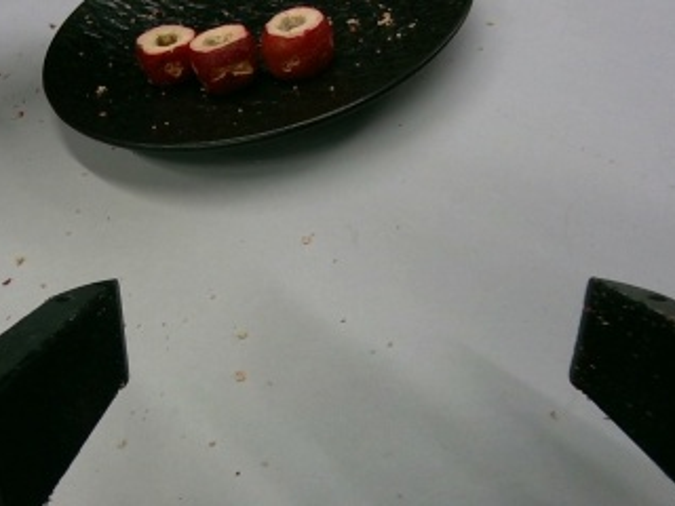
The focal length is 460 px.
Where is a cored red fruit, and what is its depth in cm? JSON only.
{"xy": [298, 34], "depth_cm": 18.3}
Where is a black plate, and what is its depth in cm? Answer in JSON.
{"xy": [391, 32], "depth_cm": 20.0}
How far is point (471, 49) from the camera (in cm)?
20.7
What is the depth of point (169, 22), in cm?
25.0
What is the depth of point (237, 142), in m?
0.161
